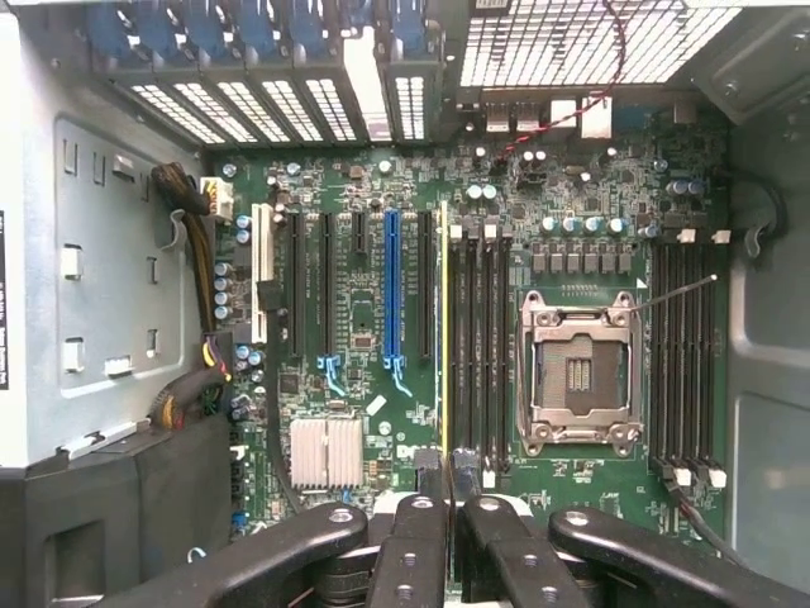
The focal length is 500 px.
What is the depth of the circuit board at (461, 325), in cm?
31.7
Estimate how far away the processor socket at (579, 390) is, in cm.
30.7
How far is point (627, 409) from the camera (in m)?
0.307
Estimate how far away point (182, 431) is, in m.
0.251
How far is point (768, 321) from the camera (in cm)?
28.0
